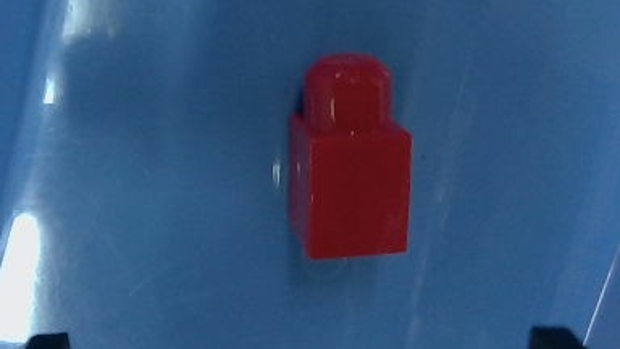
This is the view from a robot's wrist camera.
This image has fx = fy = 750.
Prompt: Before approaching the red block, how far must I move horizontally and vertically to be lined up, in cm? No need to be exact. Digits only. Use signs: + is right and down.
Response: (2, -3)

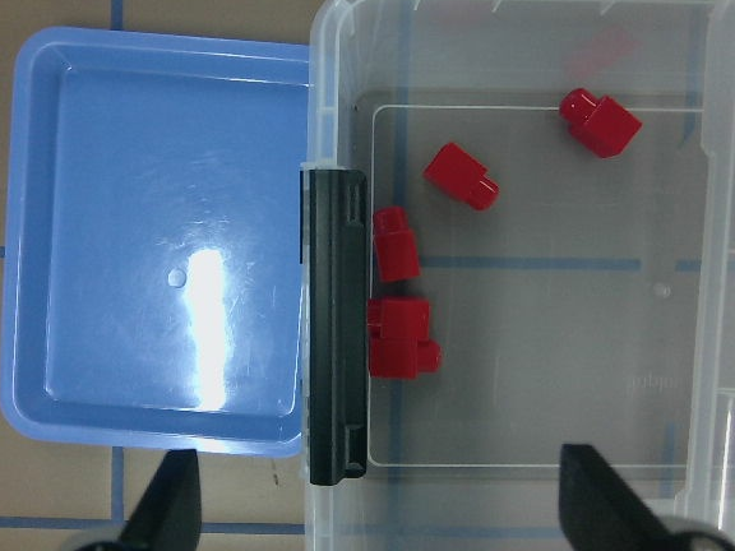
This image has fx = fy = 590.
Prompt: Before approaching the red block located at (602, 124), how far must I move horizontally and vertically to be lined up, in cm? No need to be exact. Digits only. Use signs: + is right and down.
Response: (20, -12)

